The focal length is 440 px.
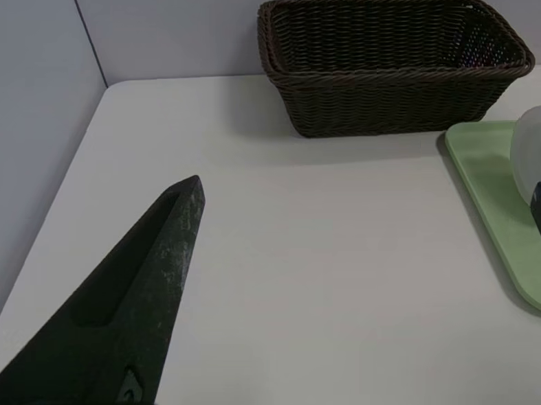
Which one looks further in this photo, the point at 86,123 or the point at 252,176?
the point at 86,123

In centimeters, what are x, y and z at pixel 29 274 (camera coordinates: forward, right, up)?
(41.6, -20.8, -6.3)

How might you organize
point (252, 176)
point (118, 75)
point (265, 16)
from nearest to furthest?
1. point (252, 176)
2. point (265, 16)
3. point (118, 75)

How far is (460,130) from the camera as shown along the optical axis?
1.663 feet

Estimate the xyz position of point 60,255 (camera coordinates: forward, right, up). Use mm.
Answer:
(429, -188, -48)

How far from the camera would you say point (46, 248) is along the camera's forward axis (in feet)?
1.435

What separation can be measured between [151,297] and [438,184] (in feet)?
1.376

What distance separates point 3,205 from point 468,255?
0.419 m

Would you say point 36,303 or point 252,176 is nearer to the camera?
point 36,303

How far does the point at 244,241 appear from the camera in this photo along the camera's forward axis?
0.422 metres

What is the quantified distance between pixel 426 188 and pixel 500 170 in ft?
0.297

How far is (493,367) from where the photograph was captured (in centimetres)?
31.0

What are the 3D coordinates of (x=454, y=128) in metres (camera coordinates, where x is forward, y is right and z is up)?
(0.504, 0.220, 0.088)

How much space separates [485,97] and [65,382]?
504 millimetres

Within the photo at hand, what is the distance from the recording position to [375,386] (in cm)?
31.1

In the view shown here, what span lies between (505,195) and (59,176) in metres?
0.484

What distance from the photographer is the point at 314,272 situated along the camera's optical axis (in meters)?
0.389

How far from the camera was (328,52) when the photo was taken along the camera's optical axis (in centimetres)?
59.9

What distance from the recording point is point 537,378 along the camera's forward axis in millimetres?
299

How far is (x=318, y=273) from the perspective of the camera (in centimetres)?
38.8

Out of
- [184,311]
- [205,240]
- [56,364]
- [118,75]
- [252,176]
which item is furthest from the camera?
[118,75]

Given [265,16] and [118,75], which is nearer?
[265,16]

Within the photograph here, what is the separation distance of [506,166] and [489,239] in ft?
0.379
